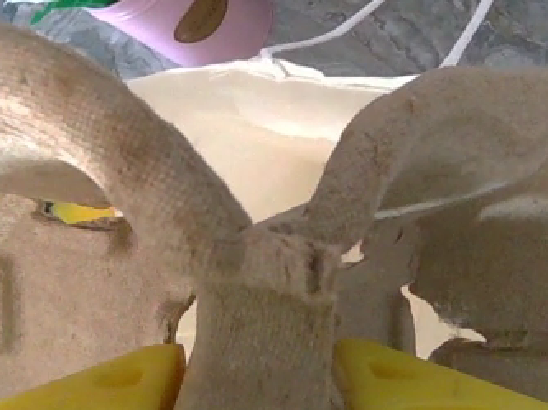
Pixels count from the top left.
Seen from the camera, of the spot at pixel (427,407) and the carrier seen at (463,163) the further one is the carrier seen at (463,163).
The spot at pixel (79,392) appears at a camera distance of 8cm.
The picture puts the spot at pixel (529,153) at a depth of 11cm.
The Euclidean distance from the carrier seen at (463,163) to the spot at pixel (66,79) measures 6cm.
